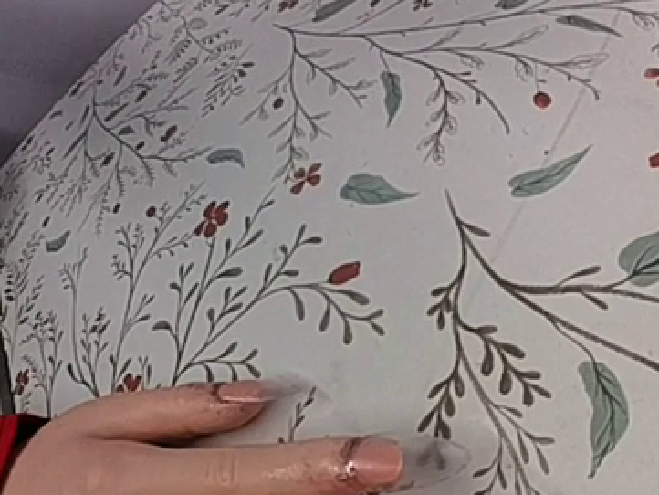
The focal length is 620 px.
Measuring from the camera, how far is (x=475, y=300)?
160mm

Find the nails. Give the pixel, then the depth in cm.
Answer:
[380,461], 12.6 cm

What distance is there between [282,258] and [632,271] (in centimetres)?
11.7

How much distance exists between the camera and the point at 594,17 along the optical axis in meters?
0.20

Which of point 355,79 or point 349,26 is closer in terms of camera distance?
point 355,79

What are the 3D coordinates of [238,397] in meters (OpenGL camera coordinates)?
(-0.026, -0.042, -0.171)

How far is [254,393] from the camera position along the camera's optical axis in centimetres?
17.1

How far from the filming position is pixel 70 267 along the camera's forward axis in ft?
1.01

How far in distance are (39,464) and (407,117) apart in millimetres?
172

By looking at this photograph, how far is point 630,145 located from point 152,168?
0.23 meters

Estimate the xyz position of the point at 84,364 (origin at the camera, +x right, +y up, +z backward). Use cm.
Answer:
(-10.5, -4.8, -24.9)

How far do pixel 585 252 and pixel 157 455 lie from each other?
0.12m

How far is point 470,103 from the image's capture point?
0.21 m

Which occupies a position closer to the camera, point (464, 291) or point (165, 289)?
point (464, 291)

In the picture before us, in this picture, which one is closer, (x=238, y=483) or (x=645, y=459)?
(x=645, y=459)

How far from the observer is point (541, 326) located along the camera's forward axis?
0.14 meters

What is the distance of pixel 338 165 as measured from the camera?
0.744 feet

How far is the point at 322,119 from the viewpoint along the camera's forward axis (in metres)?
0.25
